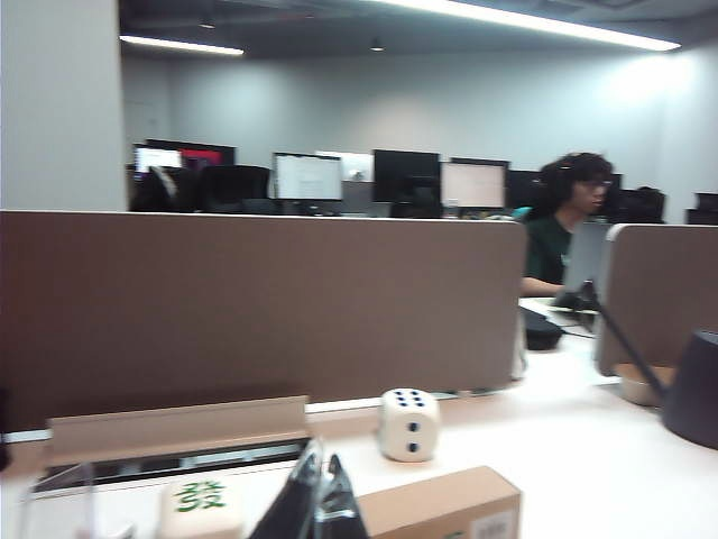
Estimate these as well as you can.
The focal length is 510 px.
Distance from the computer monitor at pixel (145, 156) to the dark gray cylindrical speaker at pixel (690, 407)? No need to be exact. about 128 inches
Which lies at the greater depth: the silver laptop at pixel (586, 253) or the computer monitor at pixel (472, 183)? the computer monitor
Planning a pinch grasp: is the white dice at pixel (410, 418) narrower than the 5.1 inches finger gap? yes
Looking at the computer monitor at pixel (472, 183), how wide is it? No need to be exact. about 14 inches
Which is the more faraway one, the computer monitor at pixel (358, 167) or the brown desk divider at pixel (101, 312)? the computer monitor
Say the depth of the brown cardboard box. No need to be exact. about 22 inches
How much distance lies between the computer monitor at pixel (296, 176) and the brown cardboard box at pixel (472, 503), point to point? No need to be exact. about 154 inches
